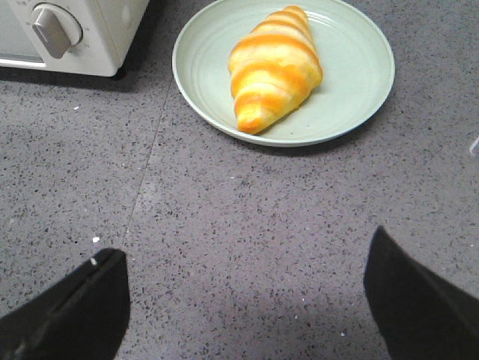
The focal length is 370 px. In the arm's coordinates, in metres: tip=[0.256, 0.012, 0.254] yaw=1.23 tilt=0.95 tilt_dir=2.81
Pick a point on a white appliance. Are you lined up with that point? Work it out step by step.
White appliance: pixel (80, 37)
Spot straight below the gripper: (252, 347)
Offset right in the picture ≈ -0.123 m
Offset up in the picture ≈ 0.205 m
Picture right, in the arm's axes = (cos(yaw), sin(yaw)) = (cos(1.23), sin(1.23)) = (0.334, 0.942)
Picture up, in the arm's axes = (-sin(yaw), cos(yaw)) = (-0.942, 0.334)
Move = offset right × picture right + offset up × picture up = -0.123 × (0.334, 0.942) + 0.205 × (-0.942, 0.334) = (-0.234, -0.047) m
Target = tip + move = (0.256, 0.012) + (-0.234, -0.047) = (0.022, -0.035) m
Length of the move = √((-0.234)² + (-0.047)²) = 0.239 m
Lined up (within 0.02 m)? 0.239 ≥ 0.02, so no
